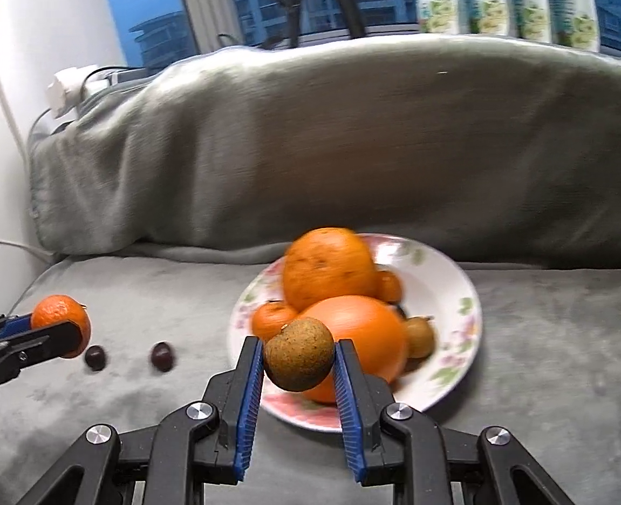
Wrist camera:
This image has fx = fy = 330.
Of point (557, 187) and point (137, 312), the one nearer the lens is point (557, 187).
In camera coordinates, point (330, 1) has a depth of 77.1 centimetres.
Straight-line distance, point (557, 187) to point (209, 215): 33.5 centimetres.
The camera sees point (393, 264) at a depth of 27.4 centimetres.
